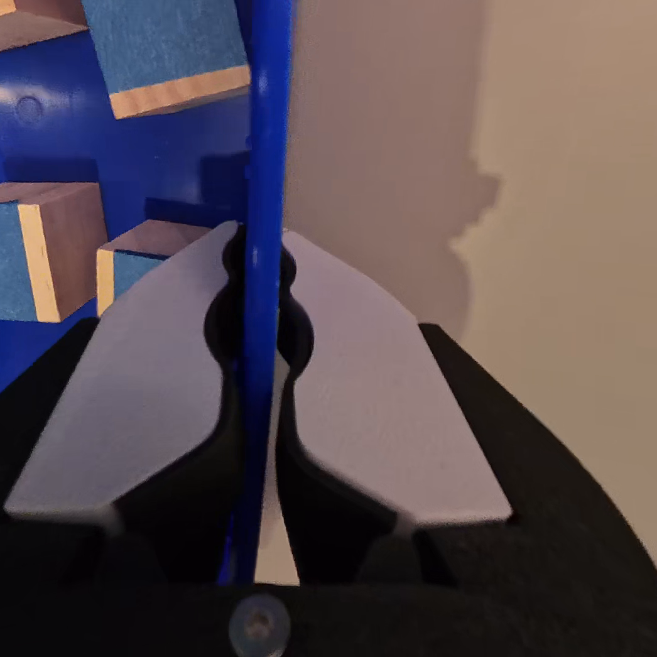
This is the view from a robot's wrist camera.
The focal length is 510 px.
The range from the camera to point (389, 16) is 15 centimeters.
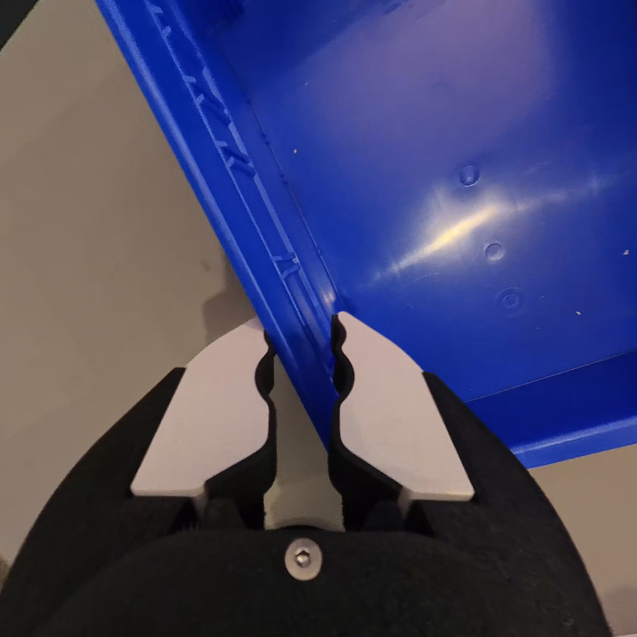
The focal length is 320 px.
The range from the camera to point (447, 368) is 21 centimeters.
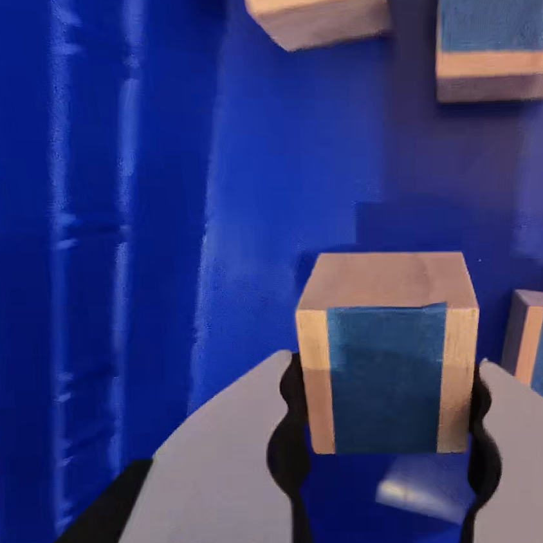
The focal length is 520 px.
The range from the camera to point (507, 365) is 18 centimeters.
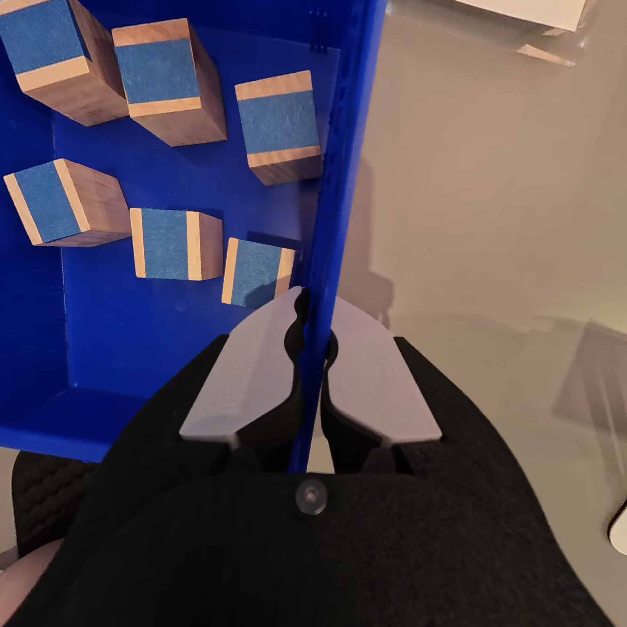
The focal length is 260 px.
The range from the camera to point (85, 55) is 13 centimeters.
